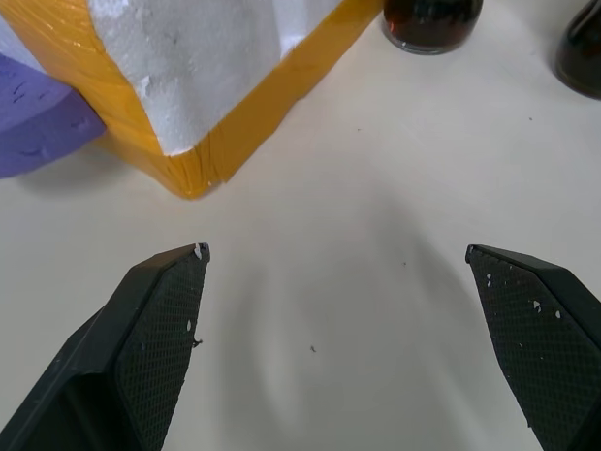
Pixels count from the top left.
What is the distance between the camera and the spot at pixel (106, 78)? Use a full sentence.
From the viewpoint of this photo, the spot at pixel (106, 78) is 12.8 cm away.
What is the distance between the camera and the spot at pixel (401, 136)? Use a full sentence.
From the viewpoint of this photo, the spot at pixel (401, 136) is 18.9 cm away.
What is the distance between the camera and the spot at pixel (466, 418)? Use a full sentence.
From the viewpoint of this photo, the spot at pixel (466, 418) is 12.5 cm away.
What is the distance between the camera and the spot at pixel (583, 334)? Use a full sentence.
From the viewpoint of this photo, the spot at pixel (583, 334) is 6.2 cm away.
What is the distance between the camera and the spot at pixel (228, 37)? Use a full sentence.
From the viewpoint of this photo, the spot at pixel (228, 37) is 14.9 cm away.
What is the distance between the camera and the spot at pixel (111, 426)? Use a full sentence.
From the viewpoint of this photo, the spot at pixel (111, 426) is 6.1 cm away.
